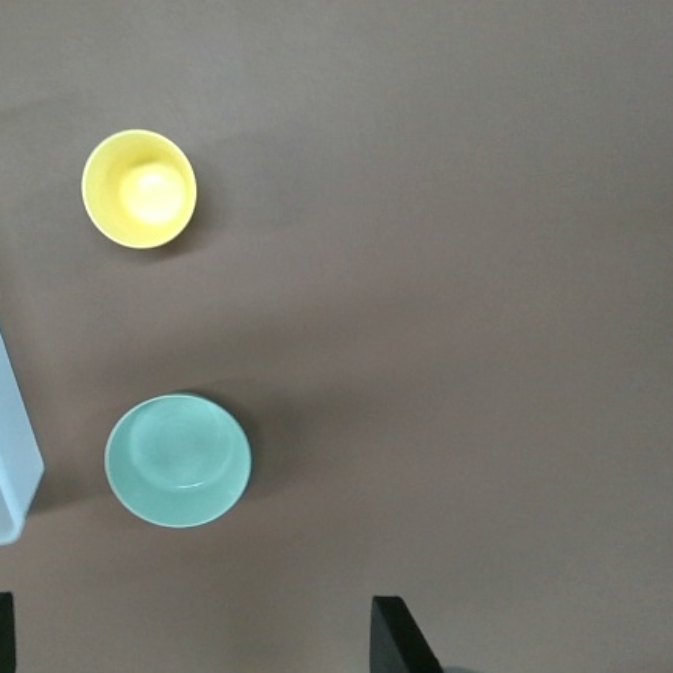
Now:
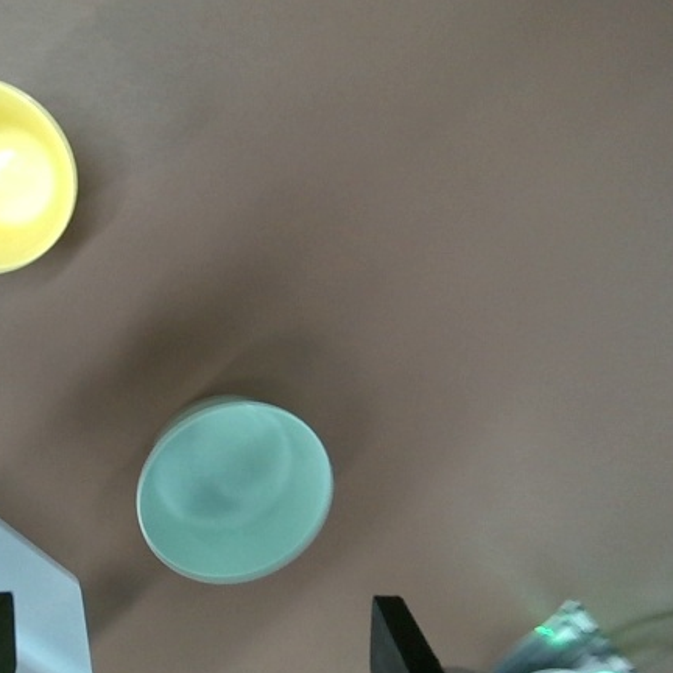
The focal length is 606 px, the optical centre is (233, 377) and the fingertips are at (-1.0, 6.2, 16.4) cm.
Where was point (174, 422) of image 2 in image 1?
[167, 394]
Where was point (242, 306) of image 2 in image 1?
[250, 348]
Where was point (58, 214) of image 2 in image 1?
[170, 229]
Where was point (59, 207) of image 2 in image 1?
[173, 226]
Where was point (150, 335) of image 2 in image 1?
[184, 332]
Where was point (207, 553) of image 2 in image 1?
[137, 490]
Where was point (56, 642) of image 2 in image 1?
[16, 489]
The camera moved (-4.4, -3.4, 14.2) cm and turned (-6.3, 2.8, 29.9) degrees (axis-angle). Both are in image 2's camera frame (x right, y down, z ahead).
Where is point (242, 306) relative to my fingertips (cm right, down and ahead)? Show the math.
Match in image 1: (250, 348)
Lens distortion: small
Corrected for the turn = (250, 348) rotated by (6.3, -2.8, -29.9) degrees = (188, 286)
Shift in x = 188 - 242 = -54 px
Pixels from centre = 188 - 233 = -45 px
Depth = (focal length * move right - pixels from centre * move ahead) / shift = (606 * (-4.4) - (-45) * 14.2) / (-54) = (-2666.4 - (-639)) / (-54) = -2027.4 / (-54) = 37.5 cm
Right of the camera = (x - centre x) * depth / focal length = (242 - 233) * 37.5 / 606 = 0.6 cm
Down from the camera = (y - centre y) * depth / focal length = (306 - 377) * 37.5 / 606 = -4.4 cm
From the fingertips = (right, down, depth) - fingertips = (0.6, -4.4, 37.5) - (-1.0, 6.2, 16.4) = (1.6, -10.6, 21.1) cm
Between the fingers? no
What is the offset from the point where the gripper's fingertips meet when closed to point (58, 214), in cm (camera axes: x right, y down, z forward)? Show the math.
Match in image 1: (170, 229)
Lens distortion: small
Corrected for the turn = (170, 229) rotated by (6.3, -2.8, -29.9) degrees = (53, 219)
Shift in x = 53 - 58 = -5 px, too small to triangulate
Depth by eye ~ 27.7 cm
Right of the camera = (x - centre x) * depth / focal length = (58 - 233) * 27.7 / 606 = -8.0 cm
Down from the camera = (y - centre y) * depth / focal length = (214 - 377) * 27.7 / 606 = -7.5 cm
From the fingertips = (right, down, depth) - fingertips = (-8.0, -7.5, 27.7) - (-1.0, 6.2, 16.4) = (-7.0, -13.7, 11.3) cm
Between the fingers? no
